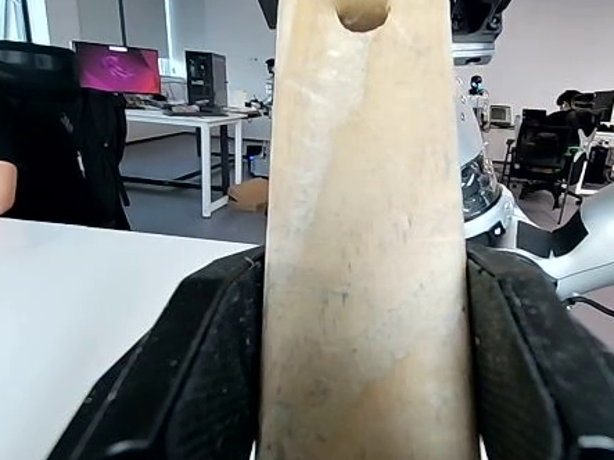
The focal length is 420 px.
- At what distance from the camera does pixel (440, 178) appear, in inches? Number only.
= 3.0
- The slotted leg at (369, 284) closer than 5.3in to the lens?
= yes
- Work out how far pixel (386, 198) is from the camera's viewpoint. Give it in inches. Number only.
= 3.0
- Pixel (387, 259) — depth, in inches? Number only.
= 2.9
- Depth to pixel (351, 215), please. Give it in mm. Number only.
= 76
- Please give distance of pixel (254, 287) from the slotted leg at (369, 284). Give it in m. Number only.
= 0.021
